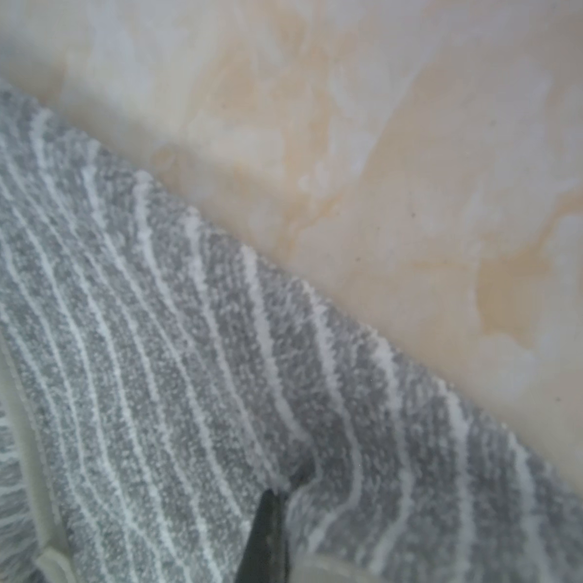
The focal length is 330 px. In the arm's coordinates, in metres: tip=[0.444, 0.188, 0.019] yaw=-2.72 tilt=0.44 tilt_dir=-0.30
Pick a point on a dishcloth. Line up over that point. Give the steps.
Dishcloth: pixel (148, 352)
Where the gripper would land: (308, 487)
Error right in the image ≈ -0.049 m
Error up in the image ≈ 0.034 m
Image right, in the arm's axes = (cos(yaw), sin(yaw)) = (cos(-2.72), sin(-2.72)) = (-0.912, -0.409)
Image up, in the arm's axes = (-sin(yaw), cos(yaw)) = (0.409, -0.912)
Move = error right · image right + error up · image up = -0.049 · (-0.912, -0.409) + 0.034 · (0.409, -0.912) = (0.059, -0.011) m
Target = tip + move = (0.444, 0.188) + (0.059, -0.011) = (0.503, 0.177) m
Length of the move = √(0.059² + (-0.011)²) = 0.060 m
Lined up to begin with (within 0.02 m)? 0.060 ≥ 0.02, so no
